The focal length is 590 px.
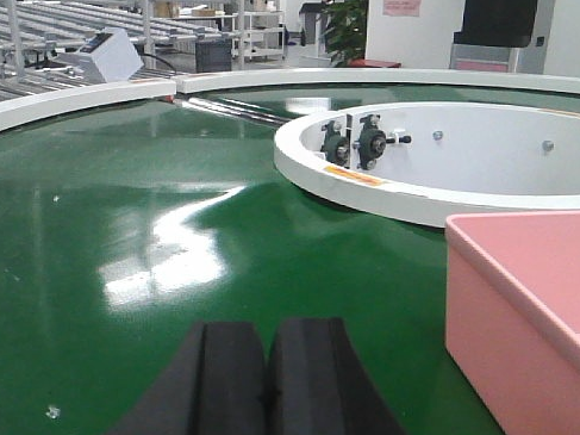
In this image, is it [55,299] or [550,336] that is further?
[55,299]

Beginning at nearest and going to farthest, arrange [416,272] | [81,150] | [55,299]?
1. [55,299]
2. [416,272]
3. [81,150]

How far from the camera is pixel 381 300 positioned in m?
0.495

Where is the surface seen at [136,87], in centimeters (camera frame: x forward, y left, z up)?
(128.0, 33.8, 28.6)

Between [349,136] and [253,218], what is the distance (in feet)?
1.478

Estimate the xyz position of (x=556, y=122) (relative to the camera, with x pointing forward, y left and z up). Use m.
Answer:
(1.079, -0.476, 0.171)

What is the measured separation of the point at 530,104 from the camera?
138.2 cm

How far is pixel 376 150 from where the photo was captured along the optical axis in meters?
1.095

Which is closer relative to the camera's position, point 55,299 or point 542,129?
point 55,299

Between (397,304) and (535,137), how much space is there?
74.8 centimetres

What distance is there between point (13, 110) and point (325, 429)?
3.494 feet

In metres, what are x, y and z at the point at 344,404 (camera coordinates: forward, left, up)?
(0.093, -0.008, -0.029)

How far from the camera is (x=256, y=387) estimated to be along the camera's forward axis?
0.327ft

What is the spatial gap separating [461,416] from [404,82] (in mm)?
1356

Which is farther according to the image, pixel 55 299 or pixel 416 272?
pixel 416 272

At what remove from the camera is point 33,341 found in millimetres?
419

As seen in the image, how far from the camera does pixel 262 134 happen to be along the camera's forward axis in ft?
3.356

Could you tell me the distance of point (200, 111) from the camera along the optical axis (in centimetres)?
119.7

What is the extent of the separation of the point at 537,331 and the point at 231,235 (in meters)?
0.363

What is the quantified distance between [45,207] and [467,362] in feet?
1.592

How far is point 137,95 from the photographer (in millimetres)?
1283

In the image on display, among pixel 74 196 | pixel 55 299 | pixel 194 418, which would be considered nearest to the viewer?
pixel 194 418

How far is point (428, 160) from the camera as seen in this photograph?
115.8 cm
